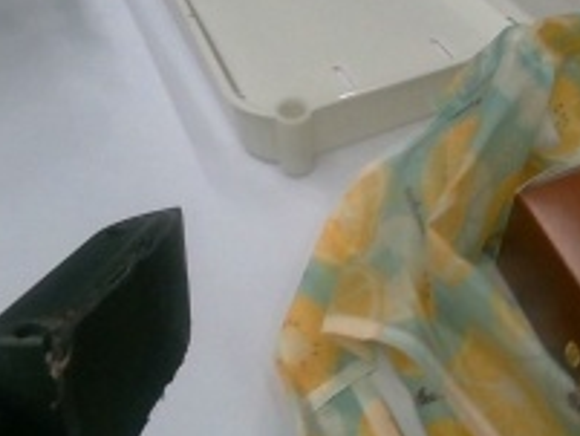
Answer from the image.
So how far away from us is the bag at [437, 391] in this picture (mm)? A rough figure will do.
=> 208 millimetres
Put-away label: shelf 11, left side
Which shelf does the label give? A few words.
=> Shelf 11
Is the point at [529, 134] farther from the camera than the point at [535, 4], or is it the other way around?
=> the point at [535, 4]
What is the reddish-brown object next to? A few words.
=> Yellow and teal patterned material
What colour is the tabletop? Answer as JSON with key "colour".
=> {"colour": "white"}
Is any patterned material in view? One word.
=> Yes
